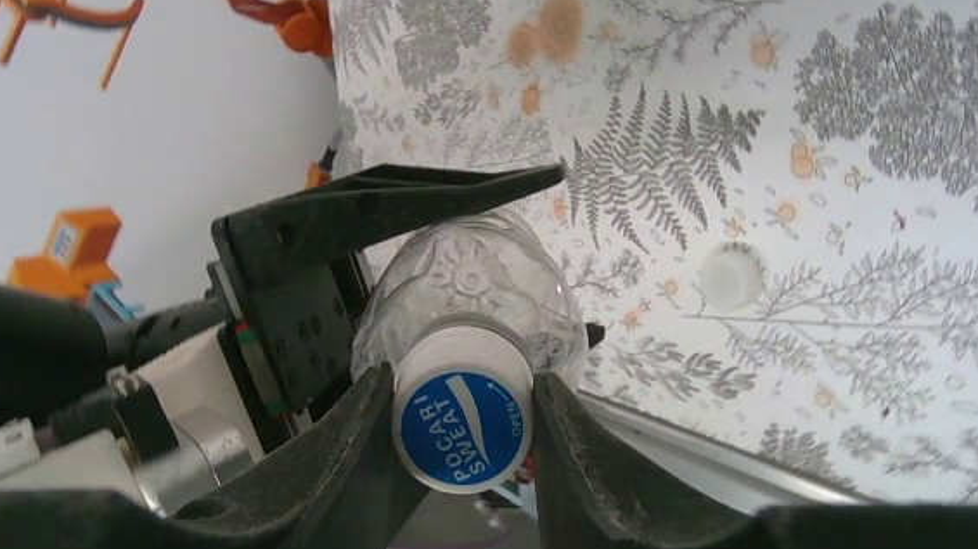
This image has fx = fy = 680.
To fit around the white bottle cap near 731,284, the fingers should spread 3.6cm.
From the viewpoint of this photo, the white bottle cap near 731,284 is 37.8cm away.
